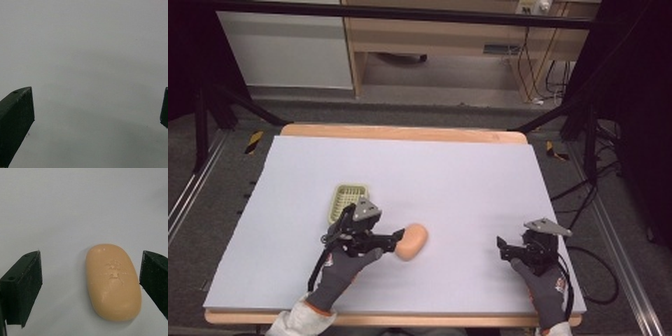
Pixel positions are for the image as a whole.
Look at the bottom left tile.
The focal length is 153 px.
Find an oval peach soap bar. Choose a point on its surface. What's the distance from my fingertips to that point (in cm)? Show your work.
Where the fingertips would meet: at (87, 262), depth ≈ 11.4 cm
Oval peach soap bar: at (112, 281), depth ≈ 15.6 cm
Ahead = object depth - fingertip depth = 15.6 - 11.4 = 4.2 cm
Right of the fingertips ≈ 2.9 cm
Down from the fingertips ≈ 2.3 cm
Distance = sqrt(ahead^2 + right^2 + down^2) = sqrt(4.2^2 + 2.9^2 + 2.3^2) = 5.6 cm
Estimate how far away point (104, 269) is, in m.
0.165
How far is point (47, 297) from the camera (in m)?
0.166
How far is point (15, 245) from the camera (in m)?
0.200
